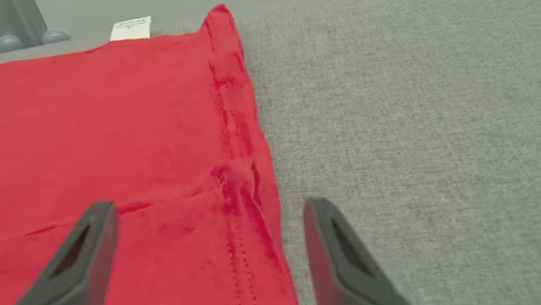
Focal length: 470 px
> am i right that pixel 143,238 is further from camera than pixel 342,70
Reply YES or NO.
NO
> am i right that pixel 358,206 is further from camera than pixel 273,277
Reply YES or NO.
YES
> am i right that pixel 345,211 is further from camera than pixel 141,296
Reply YES or NO.
YES
